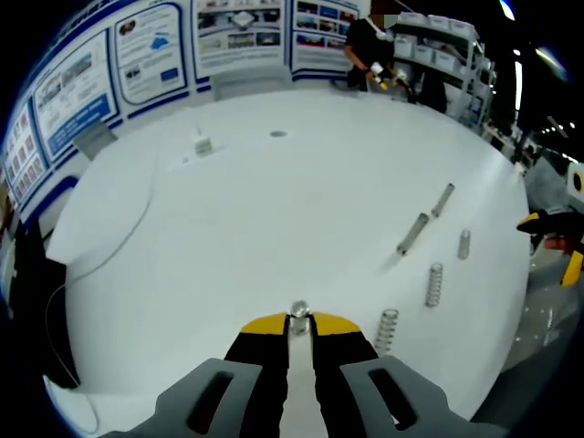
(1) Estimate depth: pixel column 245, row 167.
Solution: 31 centimetres
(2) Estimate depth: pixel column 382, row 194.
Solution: 27 centimetres
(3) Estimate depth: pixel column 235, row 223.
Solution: 23 centimetres
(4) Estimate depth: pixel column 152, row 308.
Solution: 15 centimetres
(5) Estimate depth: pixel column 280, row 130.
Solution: 43 centimetres
